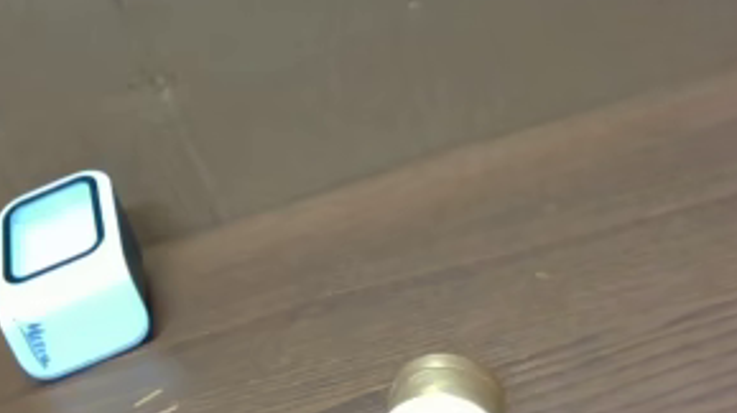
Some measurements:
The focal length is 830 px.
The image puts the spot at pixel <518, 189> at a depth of 54.7 centimeters.
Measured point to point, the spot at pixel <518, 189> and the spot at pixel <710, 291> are 16.7 centimeters apart.
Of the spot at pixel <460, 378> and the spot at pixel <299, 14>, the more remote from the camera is the spot at pixel <299, 14>.
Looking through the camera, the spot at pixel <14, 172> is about 63.9 centimeters away.
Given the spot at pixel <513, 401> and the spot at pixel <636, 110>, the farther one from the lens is the spot at pixel <636, 110>.
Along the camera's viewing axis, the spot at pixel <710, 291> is 40.0 centimeters out.
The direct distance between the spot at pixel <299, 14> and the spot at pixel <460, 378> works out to 33.6 centimeters.
